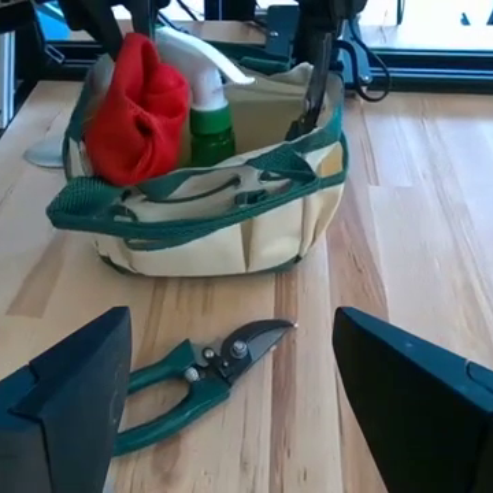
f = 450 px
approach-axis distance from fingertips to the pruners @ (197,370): 16 centimetres
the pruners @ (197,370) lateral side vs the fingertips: left
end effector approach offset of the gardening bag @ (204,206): 18 centimetres
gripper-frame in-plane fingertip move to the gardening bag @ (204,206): left by 1 centimetre, down by 2 centimetres
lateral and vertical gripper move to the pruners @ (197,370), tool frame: left by 1 centimetre / down by 13 centimetres
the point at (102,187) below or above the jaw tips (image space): above
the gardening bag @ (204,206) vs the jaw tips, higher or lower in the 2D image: higher
